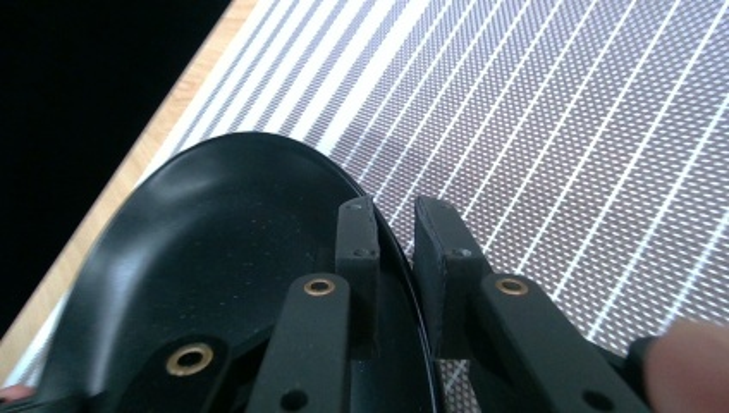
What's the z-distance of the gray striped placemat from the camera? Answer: 0.125 meters
